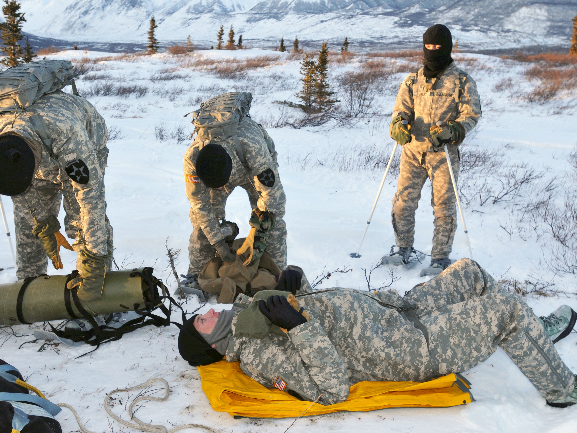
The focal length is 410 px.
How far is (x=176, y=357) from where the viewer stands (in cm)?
276

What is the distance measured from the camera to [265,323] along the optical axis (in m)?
2.37

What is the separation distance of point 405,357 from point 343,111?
1081 cm

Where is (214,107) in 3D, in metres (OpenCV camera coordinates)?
(-0.62, -0.92, 3.42)

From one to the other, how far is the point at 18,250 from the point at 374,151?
268 inches

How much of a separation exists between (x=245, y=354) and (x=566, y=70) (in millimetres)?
24133

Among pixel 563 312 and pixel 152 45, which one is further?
pixel 152 45

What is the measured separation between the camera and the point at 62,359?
2646 mm

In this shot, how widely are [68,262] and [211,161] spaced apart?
7.33 ft

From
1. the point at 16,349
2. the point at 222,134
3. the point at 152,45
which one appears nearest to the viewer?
the point at 16,349

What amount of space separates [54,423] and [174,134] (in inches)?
316

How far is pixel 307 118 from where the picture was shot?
1129 centimetres

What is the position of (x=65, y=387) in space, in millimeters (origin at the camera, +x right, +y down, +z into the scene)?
(-1307, 1004, 2362)

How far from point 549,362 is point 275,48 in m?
53.2

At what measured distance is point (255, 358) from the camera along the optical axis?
7.89 ft

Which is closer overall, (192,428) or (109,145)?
(192,428)

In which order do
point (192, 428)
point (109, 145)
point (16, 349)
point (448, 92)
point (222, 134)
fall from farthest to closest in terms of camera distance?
point (109, 145) → point (448, 92) → point (222, 134) → point (16, 349) → point (192, 428)

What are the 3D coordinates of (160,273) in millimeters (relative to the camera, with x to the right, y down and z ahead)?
(-1291, 576, 4084)

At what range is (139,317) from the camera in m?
3.12

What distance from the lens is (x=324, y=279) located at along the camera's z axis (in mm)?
3997

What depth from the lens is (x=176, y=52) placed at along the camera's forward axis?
31586 millimetres

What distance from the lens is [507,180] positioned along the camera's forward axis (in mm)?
6776

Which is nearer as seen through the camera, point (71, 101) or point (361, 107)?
point (71, 101)
